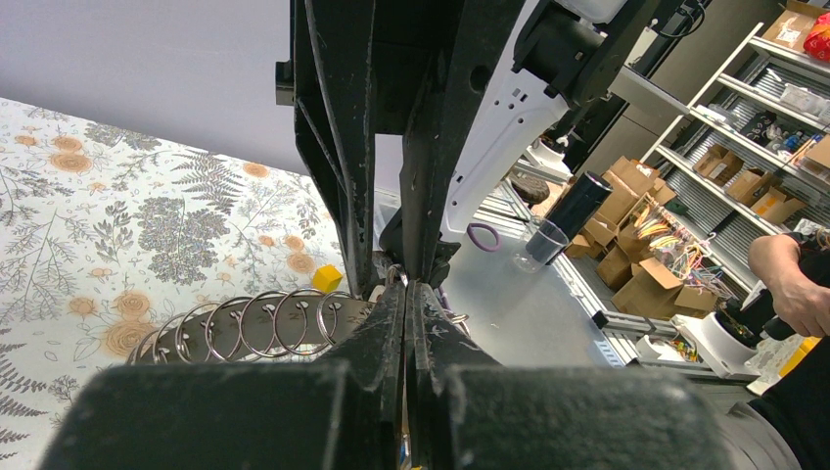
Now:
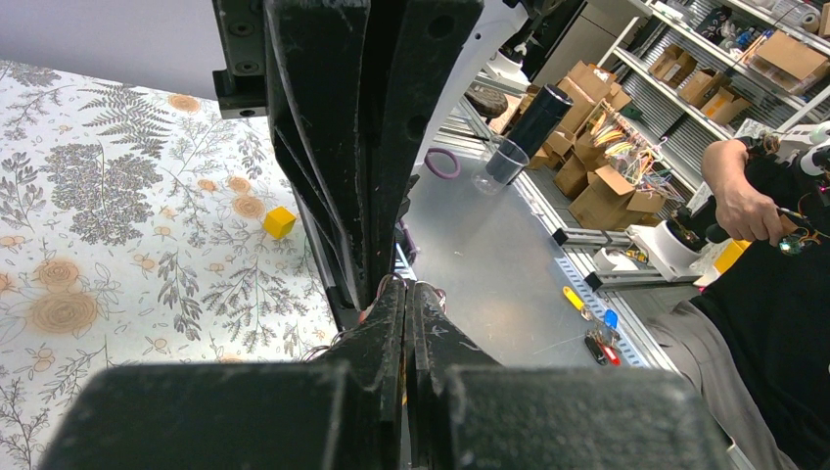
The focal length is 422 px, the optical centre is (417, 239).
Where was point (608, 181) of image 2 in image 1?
[653, 274]
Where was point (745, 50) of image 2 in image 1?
[794, 152]
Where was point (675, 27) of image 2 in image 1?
[719, 129]
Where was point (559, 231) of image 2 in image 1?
[599, 314]
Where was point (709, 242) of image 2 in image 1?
[766, 338]
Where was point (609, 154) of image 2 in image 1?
[654, 246]
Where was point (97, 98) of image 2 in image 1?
[186, 162]
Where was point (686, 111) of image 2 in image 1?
[735, 208]
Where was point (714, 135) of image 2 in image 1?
[766, 233]
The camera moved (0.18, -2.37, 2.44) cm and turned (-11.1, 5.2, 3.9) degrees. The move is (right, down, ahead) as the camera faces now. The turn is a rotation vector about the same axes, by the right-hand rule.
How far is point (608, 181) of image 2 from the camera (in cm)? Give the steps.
Match in image 1: (653, 274)
Lens distortion: small
Corrected for the turn = (653, 274) rotated by (11.1, -5.2, -3.9) degrees = (605, 178)
Parallax in x = 605 - 608 = -3 px, too small to triangulate
Depth by eye ≈ 278.1 cm
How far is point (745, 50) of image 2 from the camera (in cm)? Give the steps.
Match in image 1: (794, 152)
Lens distortion: small
Corrected for the turn = (794, 152) rotated by (11.1, -5.2, -3.9) degrees = (742, 48)
Parallax in x = 742 - 745 = -3 px, too small to triangulate
Depth by eye ≈ 320.4 cm
